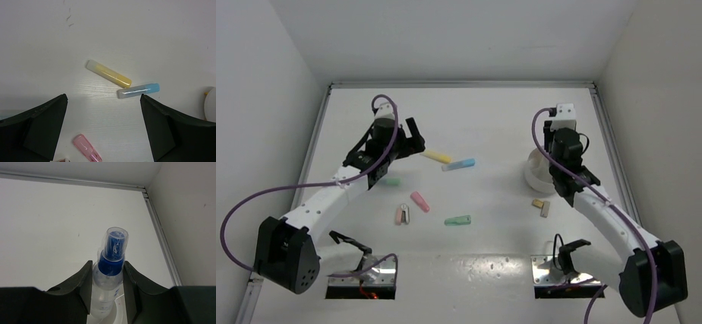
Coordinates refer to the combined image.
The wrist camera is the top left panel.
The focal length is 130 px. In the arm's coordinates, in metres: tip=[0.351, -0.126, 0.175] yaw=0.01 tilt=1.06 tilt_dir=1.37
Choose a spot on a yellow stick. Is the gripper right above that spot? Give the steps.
Yellow stick: at (108, 73)
Where the gripper would land: (80, 99)
Offset right in the picture ≈ 0.062 m
Offset up in the picture ≈ 0.060 m
Picture right, in the arm's axes = (cos(yaw), sin(yaw)) = (cos(0.01), sin(0.01)) = (1.000, 0.010)
Picture up, in the arm's axes = (-sin(yaw), cos(yaw)) = (-0.010, 1.000)
Move = offset right * picture right + offset up * picture up = 0.062 * (1.000, 0.010) + 0.060 * (-0.010, 1.000) = (0.061, 0.061) m
Goal = tip + move = (0.351, -0.126) + (0.061, 0.061) = (0.412, -0.065) m
Distance to move = sqrt(0.061^2 + 0.061^2) = 0.086 m
Lined up (within 0.02 m)? 0.086 >= 0.02, so no
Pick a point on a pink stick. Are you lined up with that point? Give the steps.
Pink stick: at (87, 152)
Where the gripper would land: (80, 99)
Offset right in the picture ≈ 0.015 m
Offset up in the picture ≈ -0.116 m
Picture right, in the arm's axes = (cos(yaw), sin(yaw)) = (cos(0.01), sin(0.01)) = (1.000, 0.010)
Picture up, in the arm's axes = (-sin(yaw), cos(yaw)) = (-0.010, 1.000)
Move = offset right * picture right + offset up * picture up = 0.015 * (1.000, 0.010) + (-0.116) * (-0.010, 1.000) = (0.016, -0.116) m
Goal = tip + move = (0.351, -0.126) + (0.016, -0.116) = (0.367, -0.242) m
Distance to move = sqrt(0.016^2 + (-0.116)^2) = 0.117 m
Lined up (within 0.02 m)? 0.117 >= 0.02, so no
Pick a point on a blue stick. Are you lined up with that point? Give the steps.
Blue stick: at (138, 90)
Where the gripper would land: (80, 99)
Offset right in the picture ≈ 0.145 m
Offset up in the picture ≈ 0.022 m
Picture right, in the arm's axes = (cos(yaw), sin(yaw)) = (cos(0.01), sin(0.01)) = (1.000, 0.010)
Picture up, in the arm's axes = (-sin(yaw), cos(yaw)) = (-0.010, 1.000)
Move = offset right * picture right + offset up * picture up = 0.145 * (1.000, 0.010) + 0.022 * (-0.010, 1.000) = (0.145, 0.023) m
Goal = tip + move = (0.351, -0.126) + (0.145, 0.023) = (0.496, -0.103) m
Distance to move = sqrt(0.145^2 + 0.023^2) = 0.147 m
Lined up (within 0.02 m)? 0.147 >= 0.02, so no
